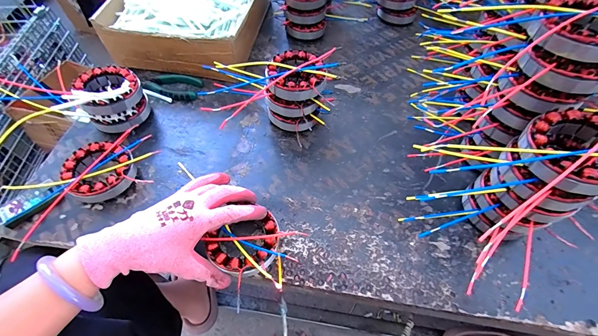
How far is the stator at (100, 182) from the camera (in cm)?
40.7
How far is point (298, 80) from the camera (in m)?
0.42
